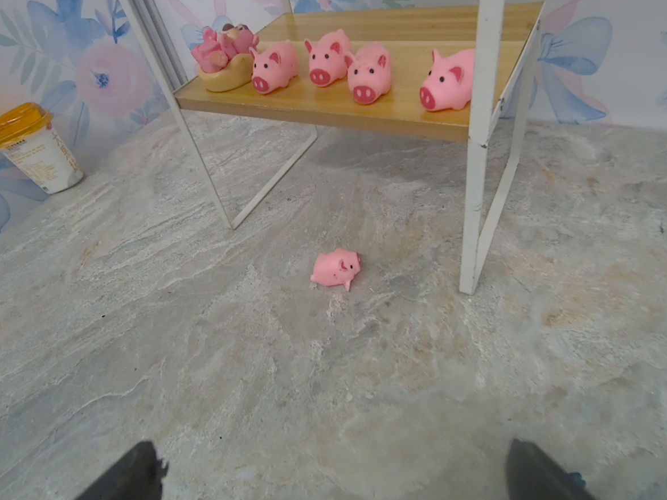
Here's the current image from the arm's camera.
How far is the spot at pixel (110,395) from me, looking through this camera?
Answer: 35.0 cm, roughly.
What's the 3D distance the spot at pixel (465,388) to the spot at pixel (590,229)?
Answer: Estimated: 20.3 cm.
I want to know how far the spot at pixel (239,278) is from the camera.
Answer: Somewhere near 41.6 cm.
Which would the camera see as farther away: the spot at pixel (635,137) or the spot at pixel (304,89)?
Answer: The spot at pixel (635,137) is farther.
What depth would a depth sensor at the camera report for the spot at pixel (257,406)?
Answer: Roughly 31.5 cm.
